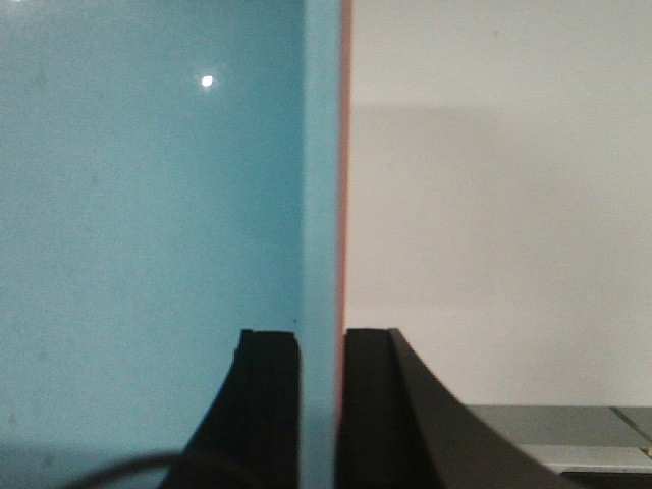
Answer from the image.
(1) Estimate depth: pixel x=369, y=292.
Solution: Approximately 32.7 cm.
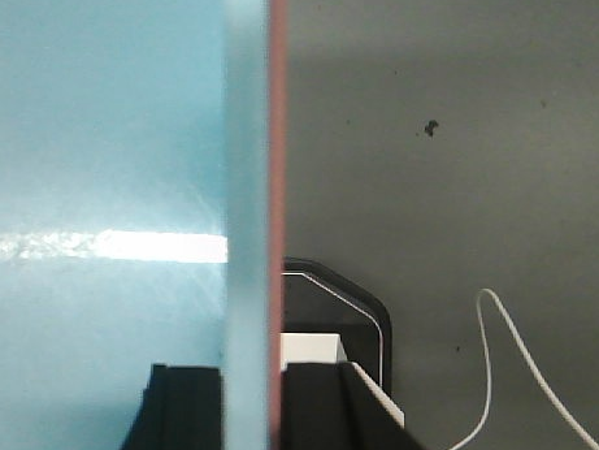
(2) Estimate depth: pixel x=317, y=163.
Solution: Approximately 107.7 cm.
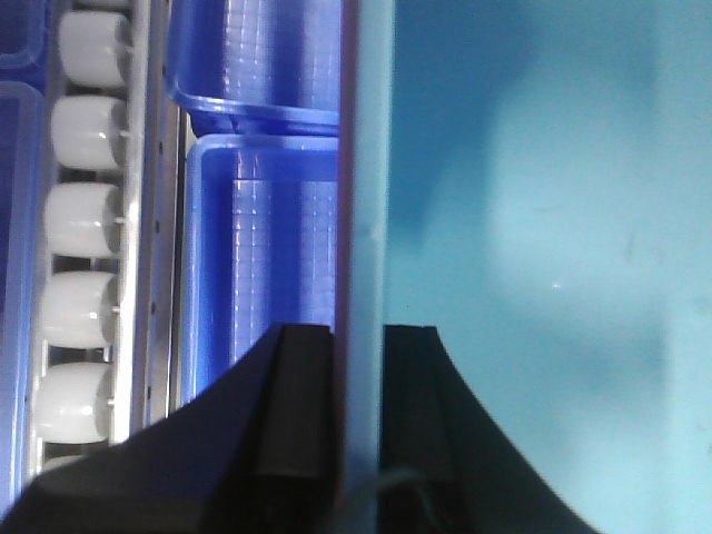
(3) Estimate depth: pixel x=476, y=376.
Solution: Approximately 19.6 cm.
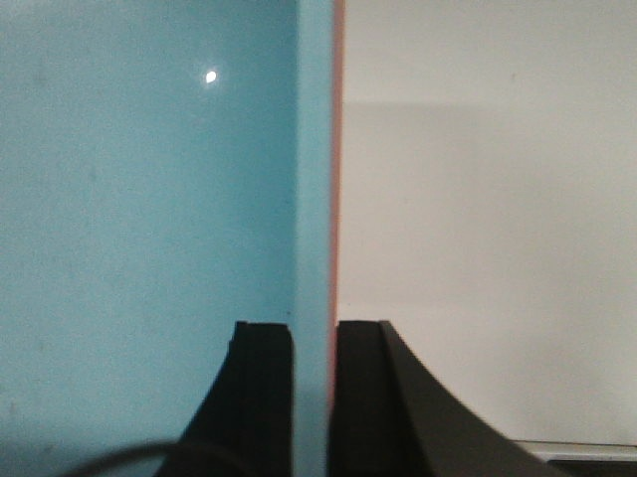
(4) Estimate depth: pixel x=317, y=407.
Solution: Approximately 8.8 cm.
